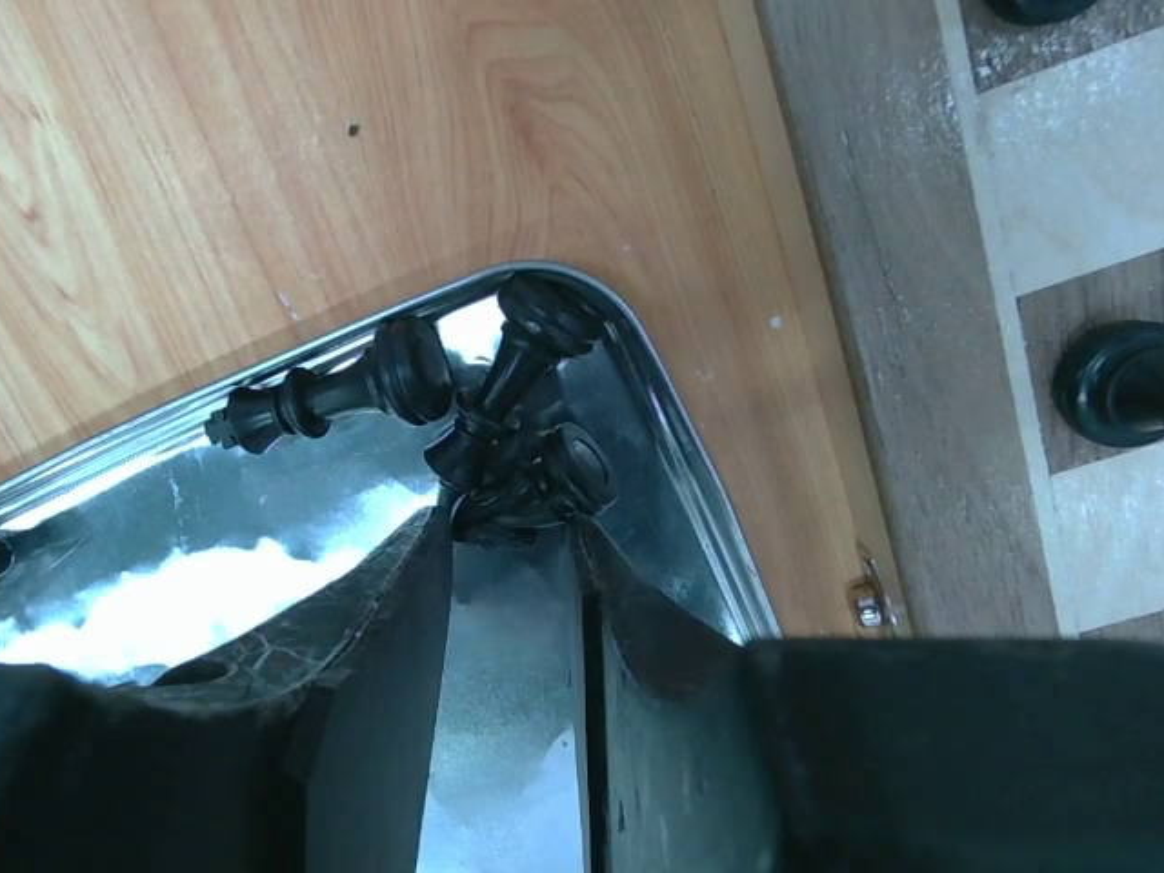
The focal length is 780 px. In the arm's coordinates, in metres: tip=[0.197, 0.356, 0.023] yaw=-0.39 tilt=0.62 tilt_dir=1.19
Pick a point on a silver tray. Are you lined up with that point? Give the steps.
Silver tray: pixel (177, 535)
Where the gripper would land if lowered straight down: (504, 526)
Offset right in the image ≈ -0.068 m
Offset up in the image ≈ -0.005 m
Image right, in the arm's axes = (cos(yaw), sin(yaw)) = (cos(-0.39), sin(-0.39)) = (0.925, -0.380)
Image up, in the arm's axes = (-sin(yaw), cos(yaw)) = (0.380, 0.925)
Move = offset right × image right + offset up × image up = -0.068 × (0.925, -0.380) + (-0.005) × (0.380, 0.925) = (-0.065, 0.021) m
Goal = tip + move = (0.197, 0.356) + (-0.065, 0.021) = (0.132, 0.377) m
Length of the move = √((-0.065)² + 0.021²) = 0.068 m
Lined up (within 0.02 m)? 0.068 ≥ 0.02, so no
